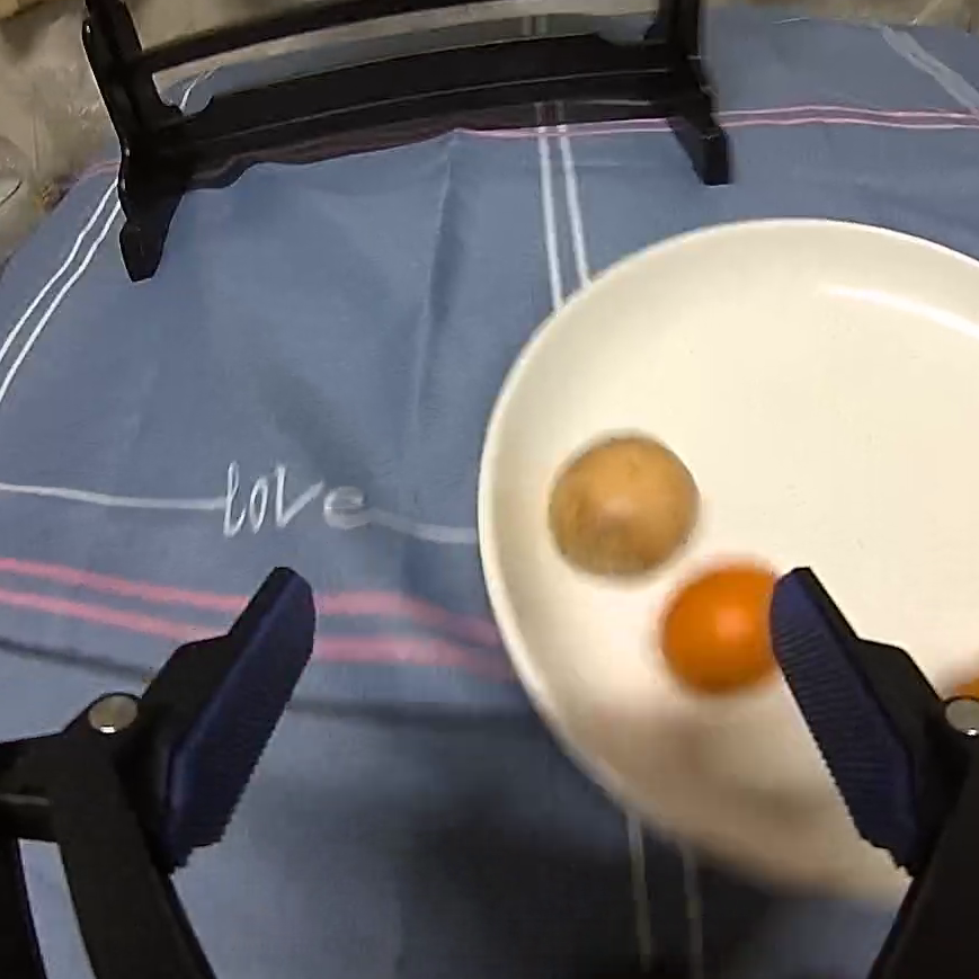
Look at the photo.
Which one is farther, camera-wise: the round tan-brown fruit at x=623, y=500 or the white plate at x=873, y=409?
white plate

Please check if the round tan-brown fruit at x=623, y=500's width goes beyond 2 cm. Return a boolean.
True

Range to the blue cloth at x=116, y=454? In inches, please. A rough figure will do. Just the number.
10

